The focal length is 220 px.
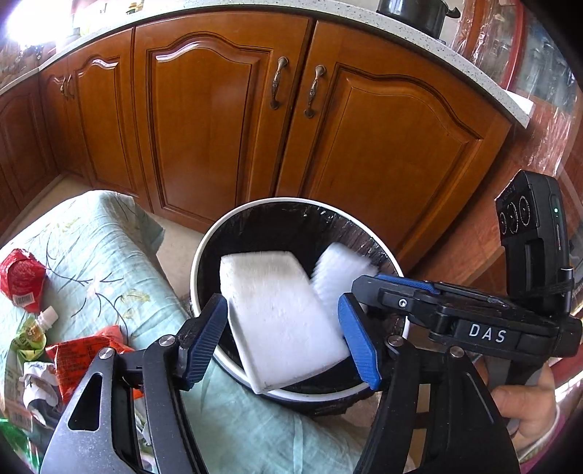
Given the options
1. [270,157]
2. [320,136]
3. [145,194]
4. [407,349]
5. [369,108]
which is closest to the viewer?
[407,349]

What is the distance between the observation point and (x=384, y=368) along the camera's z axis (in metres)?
0.064

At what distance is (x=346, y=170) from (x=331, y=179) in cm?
4.0

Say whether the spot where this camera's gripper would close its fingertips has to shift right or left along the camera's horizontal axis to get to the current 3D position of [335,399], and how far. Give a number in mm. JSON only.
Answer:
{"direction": "right", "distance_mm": 36}

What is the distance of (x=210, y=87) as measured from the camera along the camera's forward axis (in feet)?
1.261

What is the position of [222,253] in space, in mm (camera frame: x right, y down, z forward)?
(-55, 14, 209)

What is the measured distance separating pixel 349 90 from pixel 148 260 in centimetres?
41.9

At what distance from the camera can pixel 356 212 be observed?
0.521m

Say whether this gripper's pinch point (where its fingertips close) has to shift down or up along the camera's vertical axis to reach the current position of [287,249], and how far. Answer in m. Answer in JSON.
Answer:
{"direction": "up", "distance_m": 0.022}

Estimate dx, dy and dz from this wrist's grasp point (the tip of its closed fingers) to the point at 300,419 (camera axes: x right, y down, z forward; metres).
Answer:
(0.015, 0.103, 0.002)

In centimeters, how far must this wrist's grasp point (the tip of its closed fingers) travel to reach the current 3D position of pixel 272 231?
13.0

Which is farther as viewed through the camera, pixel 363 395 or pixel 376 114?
pixel 376 114

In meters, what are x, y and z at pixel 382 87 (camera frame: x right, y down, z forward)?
(0.184, -0.275, 0.309)

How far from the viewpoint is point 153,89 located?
0.406m

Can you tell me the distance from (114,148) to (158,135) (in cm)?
25.6

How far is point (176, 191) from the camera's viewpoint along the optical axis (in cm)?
64.6

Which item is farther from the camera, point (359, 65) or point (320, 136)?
point (320, 136)

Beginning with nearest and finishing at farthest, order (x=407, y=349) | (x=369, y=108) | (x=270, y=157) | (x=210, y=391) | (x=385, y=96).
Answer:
(x=407, y=349), (x=210, y=391), (x=385, y=96), (x=369, y=108), (x=270, y=157)

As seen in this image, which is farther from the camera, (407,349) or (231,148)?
(231,148)

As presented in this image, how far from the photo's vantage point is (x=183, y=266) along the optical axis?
70.0 centimetres

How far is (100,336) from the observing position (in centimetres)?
10.4

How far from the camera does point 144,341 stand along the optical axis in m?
0.140

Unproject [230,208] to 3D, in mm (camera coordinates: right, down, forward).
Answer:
(-143, -89, 626)

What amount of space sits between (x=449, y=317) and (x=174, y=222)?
851 mm

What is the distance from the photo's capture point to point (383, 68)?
278 millimetres

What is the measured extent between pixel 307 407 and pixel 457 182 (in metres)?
0.500

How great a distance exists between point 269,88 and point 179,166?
0.346 meters
